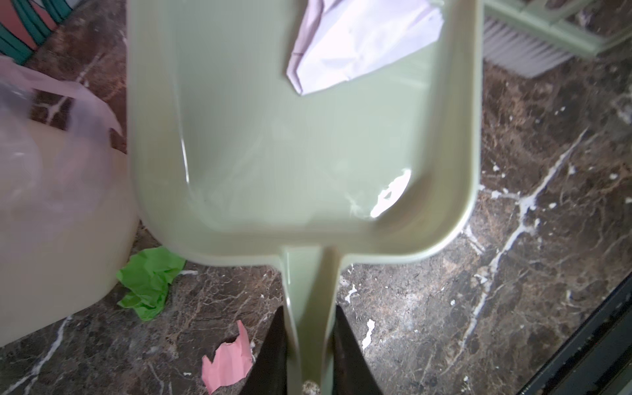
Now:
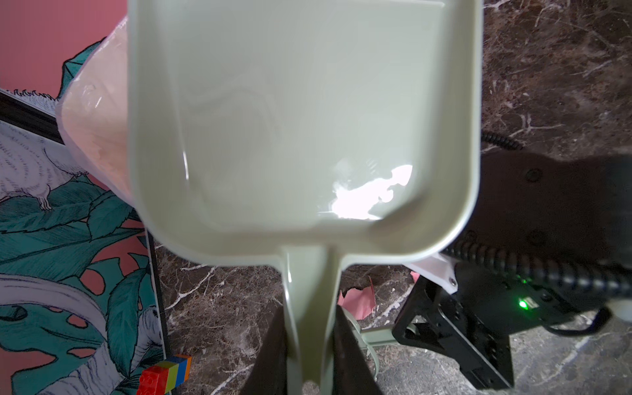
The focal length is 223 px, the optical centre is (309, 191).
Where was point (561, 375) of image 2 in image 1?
[465, 352]
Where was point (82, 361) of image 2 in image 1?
out of view
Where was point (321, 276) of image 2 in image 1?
moved
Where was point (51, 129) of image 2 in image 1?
out of view
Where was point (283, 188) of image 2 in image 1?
moved
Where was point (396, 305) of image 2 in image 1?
hidden
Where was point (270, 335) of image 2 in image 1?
on the gripper
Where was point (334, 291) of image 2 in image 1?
moved
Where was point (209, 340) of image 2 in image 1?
out of view
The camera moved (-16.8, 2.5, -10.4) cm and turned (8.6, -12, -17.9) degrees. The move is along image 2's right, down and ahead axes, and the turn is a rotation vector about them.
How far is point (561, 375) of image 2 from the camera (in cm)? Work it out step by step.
Match in image 1: (465, 352)
Lens distortion: small, but non-square pixels can throw off triangulation
Depth ≈ 27.6 cm
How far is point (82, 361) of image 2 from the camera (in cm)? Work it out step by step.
Match in image 1: out of view, so can't triangulate
Depth ≈ 33.5 cm
